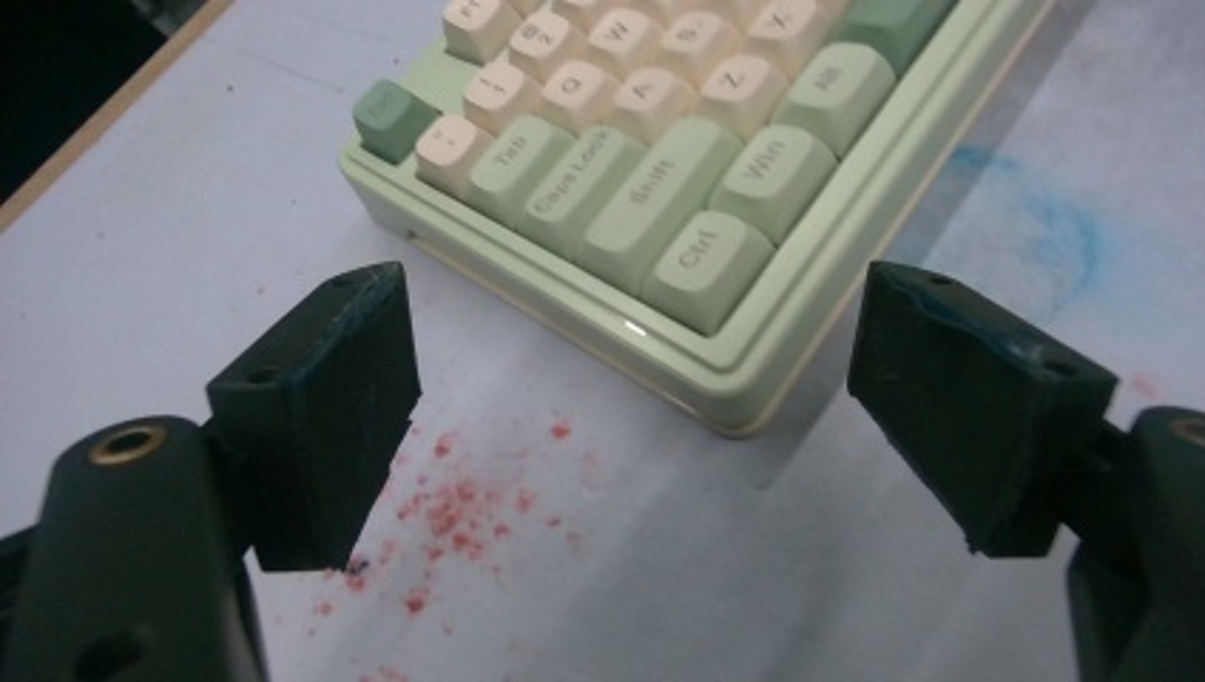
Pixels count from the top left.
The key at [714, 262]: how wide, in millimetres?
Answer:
~16 millimetres
